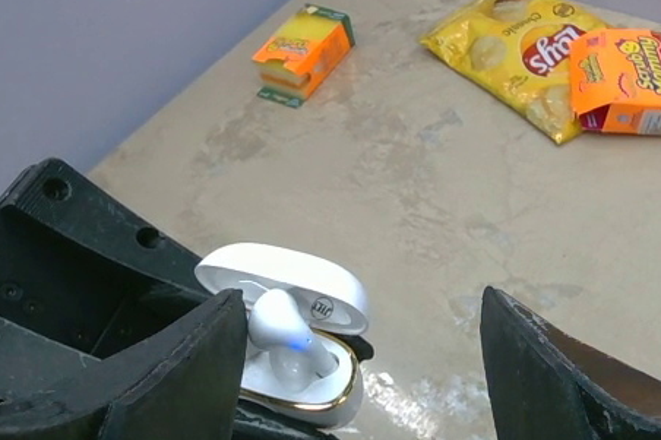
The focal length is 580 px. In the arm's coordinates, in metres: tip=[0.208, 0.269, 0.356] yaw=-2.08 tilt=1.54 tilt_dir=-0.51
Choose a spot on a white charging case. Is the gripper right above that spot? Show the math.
White charging case: at (329, 296)
Where the gripper would land: (364, 305)
Gap right in the picture: about -0.008 m
Gap up in the picture: about 0.002 m
Picture right, in the arm's axes = (cos(yaw), sin(yaw)) = (cos(-2.08), sin(-2.08)) = (-0.487, -0.873)
Picture up, in the arm's axes = (-sin(yaw), cos(yaw)) = (0.873, -0.487)
Move = gap right * picture right + gap up * picture up = -0.008 * (-0.487, -0.873) + 0.002 * (0.873, -0.487) = (0.006, 0.006) m
Target = tip + move = (0.208, 0.269) + (0.006, 0.006) = (0.214, 0.275) m
Length of the move = sqrt(0.006^2 + 0.006^2) = 0.008 m
Lined up (within 0.02 m)? 0.008 < 0.02, so yes
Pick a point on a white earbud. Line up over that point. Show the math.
White earbud: at (300, 358)
Where the gripper would land: (364, 305)
Gap right in the picture: about -0.019 m
Gap up in the picture: about -0.009 m
Picture right, in the arm's axes = (cos(yaw), sin(yaw)) = (cos(-2.08), sin(-2.08)) = (-0.487, -0.873)
Picture up, in the arm's axes = (-sin(yaw), cos(yaw)) = (0.873, -0.487)
Move = gap right * picture right + gap up * picture up = -0.019 * (-0.487, -0.873) + (-0.009) * (0.873, -0.487) = (0.001, 0.021) m
Target = tip + move = (0.208, 0.269) + (0.001, 0.021) = (0.209, 0.290) m
Length of the move = sqrt(0.001^2 + 0.021^2) = 0.021 m
Already lined up (within 0.02 m)? 0.021 >= 0.02, so no
